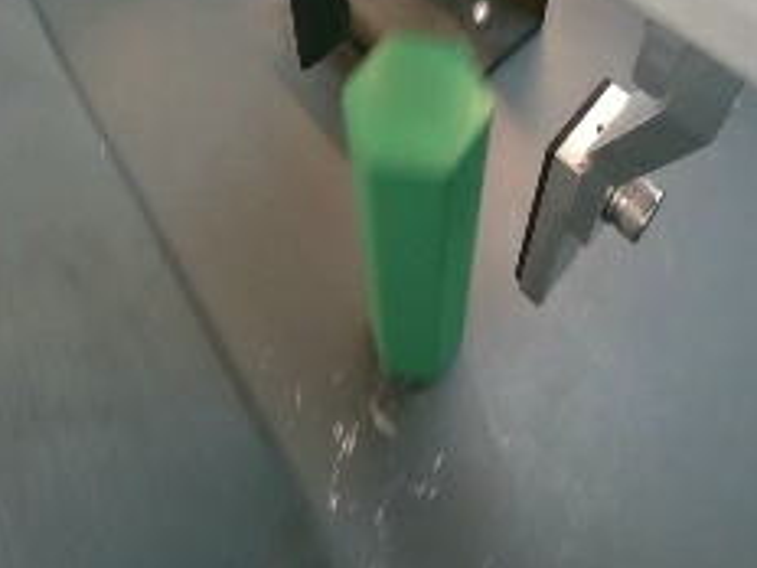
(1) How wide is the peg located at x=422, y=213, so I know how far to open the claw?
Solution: About 3.4cm.
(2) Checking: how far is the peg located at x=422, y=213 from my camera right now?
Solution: About 13.8cm.
